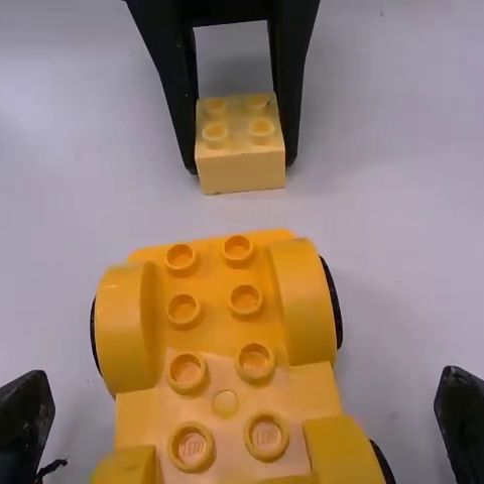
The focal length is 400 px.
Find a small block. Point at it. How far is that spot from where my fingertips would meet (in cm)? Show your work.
Where the fingertips would meet: at (245, 391), depth ≈ 9.5 cm
Small block: at (241, 174), depth ≈ 14.8 cm
Forward = object depth - fingertip depth = 14.8 - 9.5 = 5.3 cm
Right of the fingertips ≈ -0.1 cm
Down from the fingertips ≈ -6.2 cm
Total distance = √(forward² + right² + down²) = √(5.3² + (-0.1)² + (-6.2)²) = 8.2 cm
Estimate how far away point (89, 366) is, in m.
0.12
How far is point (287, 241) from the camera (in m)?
0.10
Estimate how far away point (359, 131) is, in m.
0.17
